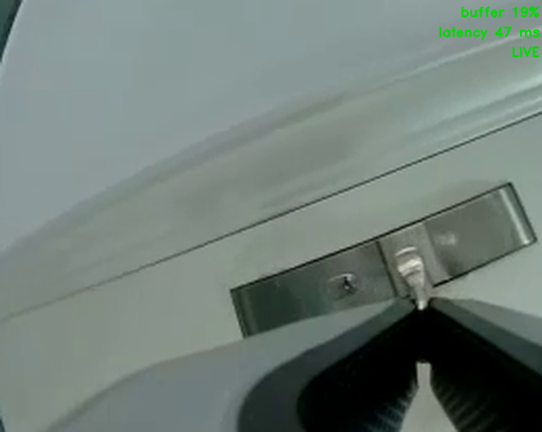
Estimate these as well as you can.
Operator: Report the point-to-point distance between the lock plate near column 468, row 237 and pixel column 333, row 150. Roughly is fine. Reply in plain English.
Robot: I get 164 mm.
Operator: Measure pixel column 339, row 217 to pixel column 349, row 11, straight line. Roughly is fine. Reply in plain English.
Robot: Roughly 262 mm.
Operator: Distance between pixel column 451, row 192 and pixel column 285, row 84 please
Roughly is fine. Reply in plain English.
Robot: That's roughly 222 mm.
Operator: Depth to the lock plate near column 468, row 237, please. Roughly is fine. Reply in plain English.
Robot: Roughly 259 mm.
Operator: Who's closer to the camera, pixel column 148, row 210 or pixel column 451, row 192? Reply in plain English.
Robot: Pixel column 451, row 192 is closer to the camera.
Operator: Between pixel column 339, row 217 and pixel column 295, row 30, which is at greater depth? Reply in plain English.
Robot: Probably pixel column 295, row 30.
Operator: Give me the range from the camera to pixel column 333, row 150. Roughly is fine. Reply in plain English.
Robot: 318 mm or so.
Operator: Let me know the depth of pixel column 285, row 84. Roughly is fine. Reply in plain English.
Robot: Looks like 349 mm.
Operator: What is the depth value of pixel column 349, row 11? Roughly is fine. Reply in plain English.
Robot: 339 mm from the camera.
